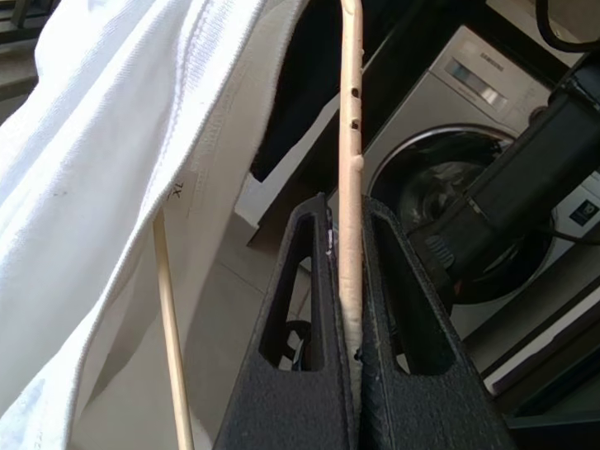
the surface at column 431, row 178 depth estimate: 145 centimeters.
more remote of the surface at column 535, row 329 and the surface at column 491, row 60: The surface at column 535, row 329.
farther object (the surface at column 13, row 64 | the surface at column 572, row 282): The surface at column 572, row 282.
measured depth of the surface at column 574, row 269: 149 centimeters.
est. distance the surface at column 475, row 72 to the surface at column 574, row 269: 63 centimeters.
